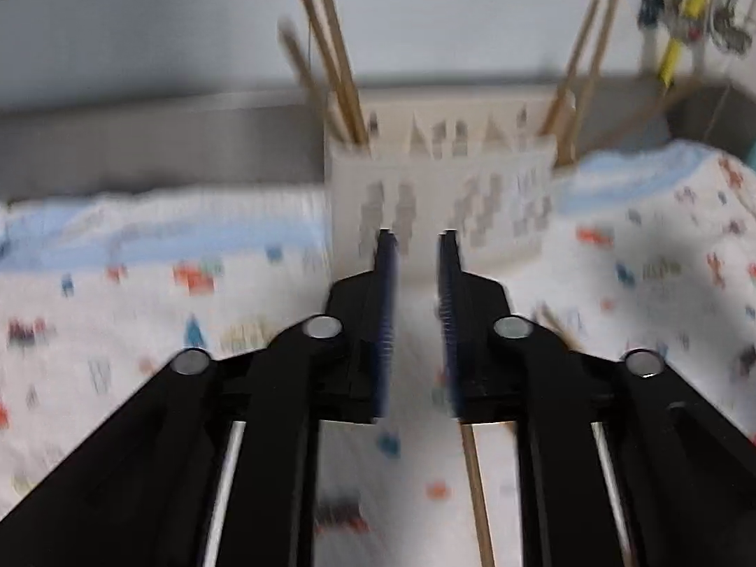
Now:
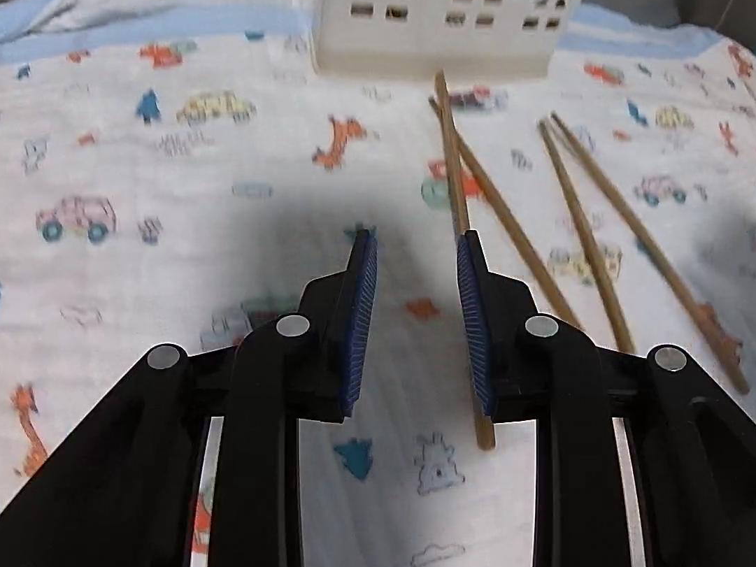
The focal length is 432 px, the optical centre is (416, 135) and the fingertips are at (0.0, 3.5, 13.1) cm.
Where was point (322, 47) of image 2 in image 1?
[336, 268]
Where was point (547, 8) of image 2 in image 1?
[534, 210]
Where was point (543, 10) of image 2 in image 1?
[531, 212]
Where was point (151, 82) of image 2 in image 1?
[190, 306]
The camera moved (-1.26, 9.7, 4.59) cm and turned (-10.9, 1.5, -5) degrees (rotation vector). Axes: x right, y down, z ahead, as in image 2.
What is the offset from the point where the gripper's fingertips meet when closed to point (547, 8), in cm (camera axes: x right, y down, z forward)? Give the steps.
Match in image 1: (534, 210)
Lens distortion: too large to triangulate
Estimated depth ≈ 29.2 cm
Right of the camera ≈ 9.4 cm
Down from the camera ≈ -9.1 cm
From the fingertips = (right, down, depth) − fingertips = (9.4, -9.1, 29.2) − (0.0, 3.5, 13.1) = (9.4, -12.6, 16.1) cm
Would the fingertips close on that exact spot? no
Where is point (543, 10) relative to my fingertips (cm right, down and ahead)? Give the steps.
Match in image 1: (531, 212)
Lens distortion: too large to triangulate
Estimated depth ≈ 29.2 cm
Right of the camera ≈ 9.1 cm
Down from the camera ≈ -9.0 cm
From the fingertips = (right, down, depth) − fingertips = (9.1, -9.0, 29.2) − (0.0, 3.5, 13.1) = (9.1, -12.5, 16.1) cm
Would the fingertips close on that exact spot? no
